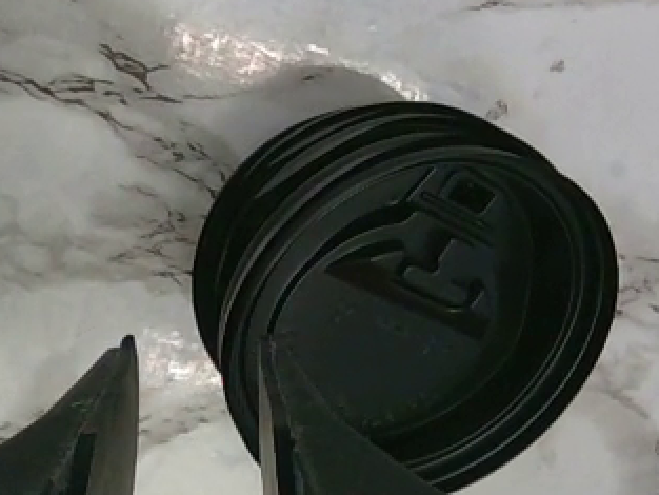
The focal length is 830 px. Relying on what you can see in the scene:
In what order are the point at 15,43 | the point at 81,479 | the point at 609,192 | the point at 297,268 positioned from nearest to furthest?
the point at 81,479
the point at 297,268
the point at 15,43
the point at 609,192

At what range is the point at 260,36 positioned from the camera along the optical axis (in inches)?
8.62

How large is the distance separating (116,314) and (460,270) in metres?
0.099

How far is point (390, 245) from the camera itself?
185mm

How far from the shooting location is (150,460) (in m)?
0.249

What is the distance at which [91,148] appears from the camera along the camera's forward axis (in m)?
0.216

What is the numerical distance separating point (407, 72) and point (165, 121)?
0.068 m

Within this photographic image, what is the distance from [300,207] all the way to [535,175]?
0.165 feet

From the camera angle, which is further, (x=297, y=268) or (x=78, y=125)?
(x=78, y=125)

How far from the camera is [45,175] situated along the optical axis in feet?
0.705

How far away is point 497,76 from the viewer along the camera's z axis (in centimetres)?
24.0

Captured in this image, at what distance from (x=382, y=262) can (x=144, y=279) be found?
3.08 inches

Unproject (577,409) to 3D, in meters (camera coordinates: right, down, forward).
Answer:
(0.081, 0.053, 0.282)

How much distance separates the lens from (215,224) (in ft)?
0.659

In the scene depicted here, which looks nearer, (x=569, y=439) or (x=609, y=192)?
(x=609, y=192)

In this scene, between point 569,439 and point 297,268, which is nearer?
point 297,268

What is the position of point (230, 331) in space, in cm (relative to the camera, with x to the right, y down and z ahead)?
(-2.2, 1.9, 18.3)

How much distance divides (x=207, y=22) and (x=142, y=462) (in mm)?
132

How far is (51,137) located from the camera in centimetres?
21.3

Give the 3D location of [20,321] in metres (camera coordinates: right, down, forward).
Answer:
(-0.087, 0.021, 0.225)

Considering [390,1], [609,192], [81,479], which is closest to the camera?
[81,479]

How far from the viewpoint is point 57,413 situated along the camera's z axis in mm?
104
